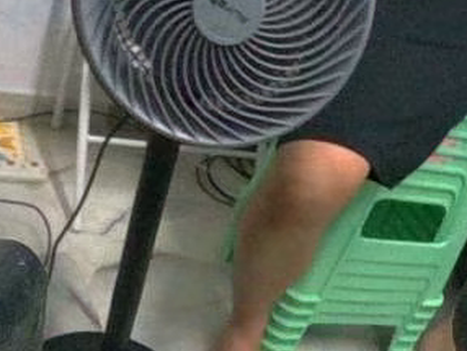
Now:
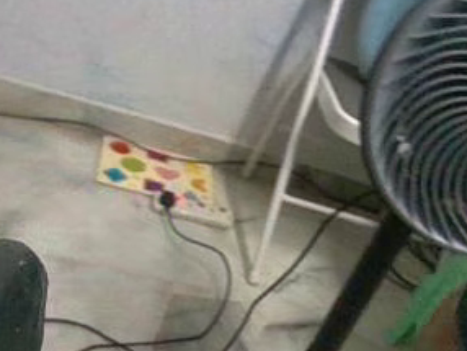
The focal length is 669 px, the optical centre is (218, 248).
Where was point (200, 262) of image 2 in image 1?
[16, 220]
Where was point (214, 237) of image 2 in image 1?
[29, 193]
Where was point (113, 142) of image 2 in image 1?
out of view
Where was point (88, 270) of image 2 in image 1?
out of view
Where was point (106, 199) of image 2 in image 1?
out of view
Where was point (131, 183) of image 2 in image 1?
out of view
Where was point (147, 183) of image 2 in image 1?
out of view
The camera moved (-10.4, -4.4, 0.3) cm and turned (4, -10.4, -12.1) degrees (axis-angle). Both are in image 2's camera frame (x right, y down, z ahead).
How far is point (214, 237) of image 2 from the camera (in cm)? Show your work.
In image 1: (29, 193)
Lens distortion: small
With the camera's turn undone = (29, 193) rotated by (-4, 10.4, 12.1) degrees = (165, 216)
Shift in x = 165 - 214 = -49 px
Pixels from centre = 165 - 218 = -53 px
Depth = (focal length · move right - pixels from centre · move ahead) / shift = (669 · (-10.4) - (-53) · 0.3) / (-49) = (-6957.6 - (-15.9)) / (-49) = -6941.7 / (-49) = 141.7 cm
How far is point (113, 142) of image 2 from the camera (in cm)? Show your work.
In image 1: out of view, so can't triangulate
Depth ≈ 154.5 cm
